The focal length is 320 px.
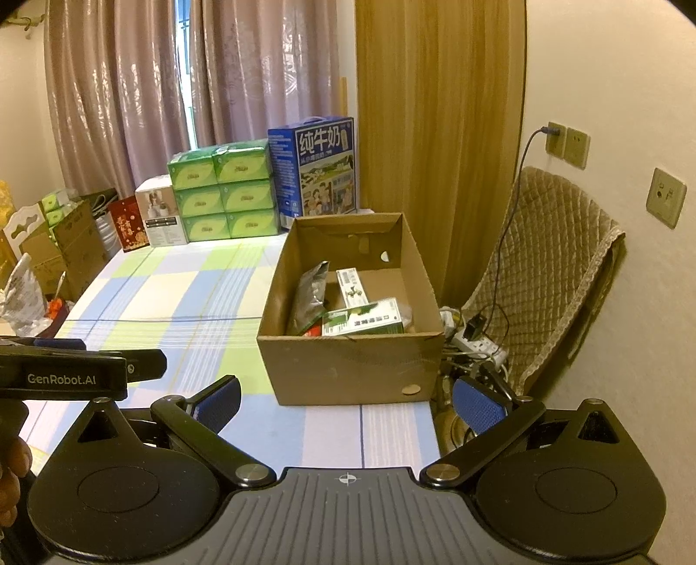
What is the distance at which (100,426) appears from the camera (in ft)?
0.21

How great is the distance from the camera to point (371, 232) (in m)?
0.60

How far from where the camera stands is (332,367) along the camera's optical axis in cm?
36.5

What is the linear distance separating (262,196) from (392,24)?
0.56 m

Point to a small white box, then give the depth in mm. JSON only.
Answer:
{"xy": [352, 286], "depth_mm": 583}

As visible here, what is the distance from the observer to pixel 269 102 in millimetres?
1357

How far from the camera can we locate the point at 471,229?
0.97m

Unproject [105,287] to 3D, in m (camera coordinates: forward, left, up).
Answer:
(0.664, 0.612, 0.037)

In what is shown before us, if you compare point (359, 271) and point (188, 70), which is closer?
point (359, 271)

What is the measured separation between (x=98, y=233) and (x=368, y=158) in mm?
1411

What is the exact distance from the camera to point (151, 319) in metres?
0.57

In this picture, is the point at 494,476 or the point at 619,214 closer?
the point at 494,476

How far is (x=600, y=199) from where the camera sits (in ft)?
1.69

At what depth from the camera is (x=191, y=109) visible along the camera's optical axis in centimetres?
130.3

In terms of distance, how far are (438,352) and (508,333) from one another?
0.60 meters

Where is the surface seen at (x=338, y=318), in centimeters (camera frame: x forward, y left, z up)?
(46.4, 1.1, -2.4)

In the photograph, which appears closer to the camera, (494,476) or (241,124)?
(494,476)

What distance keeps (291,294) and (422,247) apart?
60.0cm

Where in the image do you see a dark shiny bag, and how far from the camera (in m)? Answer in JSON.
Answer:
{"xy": [311, 298], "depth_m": 0.472}
